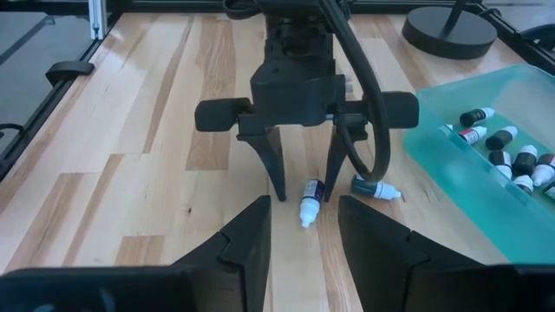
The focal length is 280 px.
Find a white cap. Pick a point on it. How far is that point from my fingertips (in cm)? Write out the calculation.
Where the fingertips would meet: at (305, 205), depth ~ 10.9 cm
White cap: at (309, 204), depth ~ 26.4 cm
Ahead = object depth - fingertip depth = 26.4 - 10.9 = 15.5 cm
Right of the fingertips ~ 1.8 cm
Down from the fingertips ~ 2.5 cm
Straight-line distance = sqrt(ahead**2 + right**2 + down**2) = sqrt(15.5**2 + 1.8**2 + 2.5**2) = 15.8 cm
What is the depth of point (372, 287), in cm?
7.6
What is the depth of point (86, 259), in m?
0.24
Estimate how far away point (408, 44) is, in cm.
50.2
